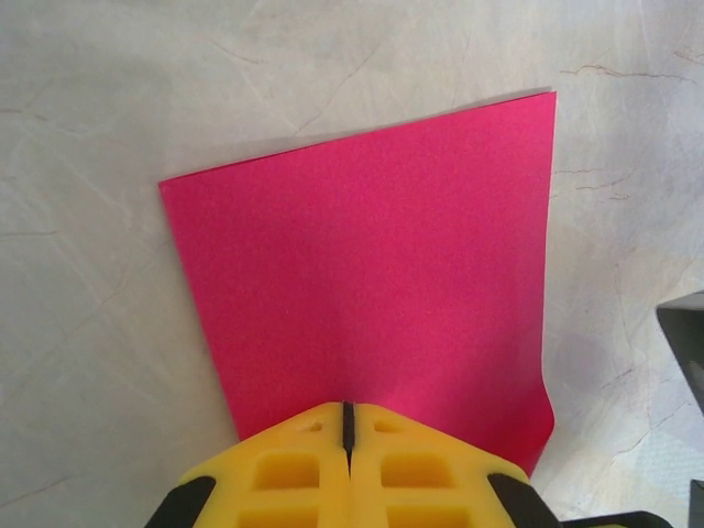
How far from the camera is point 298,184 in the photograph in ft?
0.251

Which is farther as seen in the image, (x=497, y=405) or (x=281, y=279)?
(x=497, y=405)

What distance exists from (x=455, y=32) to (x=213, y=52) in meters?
0.050

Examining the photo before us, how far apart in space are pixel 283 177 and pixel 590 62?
3.60 inches

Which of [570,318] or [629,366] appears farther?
[629,366]

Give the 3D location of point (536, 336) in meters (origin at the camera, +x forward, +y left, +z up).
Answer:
(0.131, -0.058, -0.022)

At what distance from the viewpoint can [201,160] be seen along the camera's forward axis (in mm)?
68

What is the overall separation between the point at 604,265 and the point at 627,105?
0.166 feet

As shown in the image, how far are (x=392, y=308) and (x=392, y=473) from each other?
3.5 cm

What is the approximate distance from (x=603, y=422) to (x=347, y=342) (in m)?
0.145

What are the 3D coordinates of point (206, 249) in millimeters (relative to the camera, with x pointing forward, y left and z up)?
(71, 23, 3)

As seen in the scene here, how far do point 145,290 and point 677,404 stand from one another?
260 millimetres

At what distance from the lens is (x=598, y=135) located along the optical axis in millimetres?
122

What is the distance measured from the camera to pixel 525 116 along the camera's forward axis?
0.103 metres

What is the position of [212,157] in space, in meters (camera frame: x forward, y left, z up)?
(0.069, 0.021, 0.017)

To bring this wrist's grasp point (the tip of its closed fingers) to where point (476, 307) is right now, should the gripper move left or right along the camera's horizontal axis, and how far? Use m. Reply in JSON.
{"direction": "right", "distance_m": 0.033}

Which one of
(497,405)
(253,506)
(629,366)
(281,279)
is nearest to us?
(253,506)

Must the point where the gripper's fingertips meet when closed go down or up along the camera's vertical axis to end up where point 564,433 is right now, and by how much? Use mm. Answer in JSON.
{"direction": "down", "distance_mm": 28}

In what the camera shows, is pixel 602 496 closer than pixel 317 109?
No

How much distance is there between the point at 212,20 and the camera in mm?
64

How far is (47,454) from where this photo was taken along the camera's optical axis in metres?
0.068

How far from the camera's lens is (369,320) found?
94 millimetres

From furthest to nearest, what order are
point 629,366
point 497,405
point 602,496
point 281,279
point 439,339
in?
1. point 602,496
2. point 629,366
3. point 497,405
4. point 439,339
5. point 281,279

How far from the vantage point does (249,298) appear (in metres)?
0.078

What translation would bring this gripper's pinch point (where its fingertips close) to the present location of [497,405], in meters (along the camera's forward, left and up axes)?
(0.037, -0.045, -0.007)

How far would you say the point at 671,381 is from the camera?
0.674ft

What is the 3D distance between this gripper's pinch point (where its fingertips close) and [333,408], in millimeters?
10
